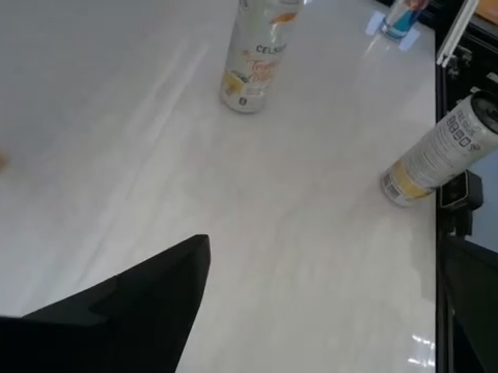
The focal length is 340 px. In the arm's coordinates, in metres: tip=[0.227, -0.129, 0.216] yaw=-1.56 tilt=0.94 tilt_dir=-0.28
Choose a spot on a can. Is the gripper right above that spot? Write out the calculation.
Can: pixel (477, 127)
Going straight down, the gripper lands at: (207, 333)
Error right in the picture: about 0.197 m
Error up in the picture: about 0.165 m
Picture right, in the arm's axes = (cos(yaw), sin(yaw)) = (cos(-1.56), sin(-1.56)) = (0.011, -1.000)
Picture up, in the arm's axes = (-sin(yaw), cos(yaw)) = (1.000, 0.011)
Move = error right * picture right + error up * picture up = 0.197 * (0.011, -1.000) + 0.165 * (1.000, 0.011) = (0.167, -0.195) m
Goal = tip + move = (0.227, -0.129) + (0.167, -0.195) = (0.394, -0.324) m
Length of the move = sqrt(0.167^2 + (-0.195)^2) = 0.257 m
Lined up (within 0.02 m)? 0.257 >= 0.02, so no
